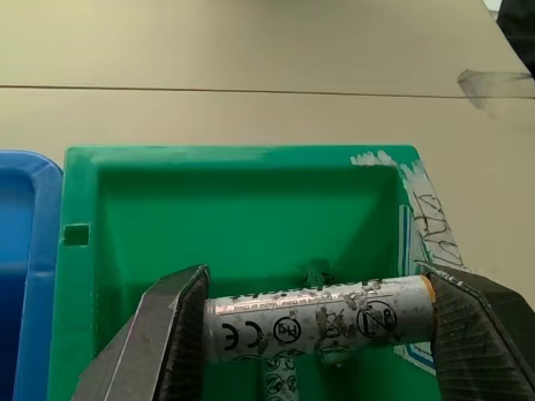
Measure longest side of the silver battery at (x=378, y=311). Use cm. Tell me briefly.
I'd put the silver battery at (x=378, y=311) at 4.6 cm.
Measure the width of the silver battery at (x=378, y=311) from the image. Use cm. Tell me briefly.
It's about 1.3 cm across.
